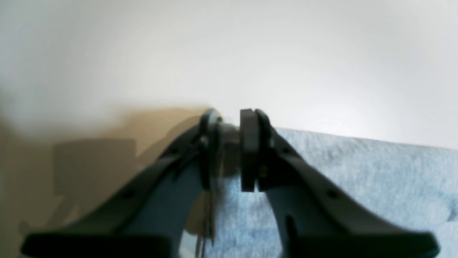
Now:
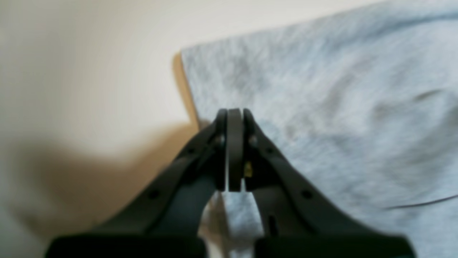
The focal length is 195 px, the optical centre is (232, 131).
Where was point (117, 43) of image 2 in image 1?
[123, 100]
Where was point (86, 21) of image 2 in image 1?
[87, 59]
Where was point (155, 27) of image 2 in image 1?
[177, 98]
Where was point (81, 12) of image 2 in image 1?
[82, 46]
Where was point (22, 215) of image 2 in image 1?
out of view
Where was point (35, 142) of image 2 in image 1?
out of view
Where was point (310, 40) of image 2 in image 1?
[326, 160]
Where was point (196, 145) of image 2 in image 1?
on the gripper
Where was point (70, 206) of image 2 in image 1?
out of view
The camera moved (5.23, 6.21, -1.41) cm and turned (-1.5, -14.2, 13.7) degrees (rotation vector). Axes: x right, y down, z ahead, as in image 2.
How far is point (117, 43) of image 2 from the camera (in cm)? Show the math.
In image 1: (123, 100)
Lens distortion: small
Without the rotation = (123, 100) rotated by (1.5, 14.2, -13.7) degrees = (175, 117)
Shift in y = 117 − 43 = 74 px
Pixels from centre = 117 − 131 = -14 px
Depth = (focal length × move down − pixels from centre × move ahead) / shift = (195 × 6.21 − (-14) × (-1.41)) / 74 = (1210.95 − 19.74) / 74 = 1191.21 / 74 = 16.1 cm
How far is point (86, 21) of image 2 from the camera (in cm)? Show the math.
In image 1: (87, 59)
Lens distortion: small
Without the rotation = (87, 59) rotated by (1.5, 14.2, -13.7) degrees = (139, 90)
Shift in y = 90 − 21 = 69 px
Pixels from centre = 90 − 131 = -41 px
Depth = (focal length × move down − pixels from centre × move ahead) / shift = (195 × 6.21 − (-41) × (-1.41)) / 69 = (1210.95 − 57.81) / 69 = 1153.14 / 69 = 16.7 cm
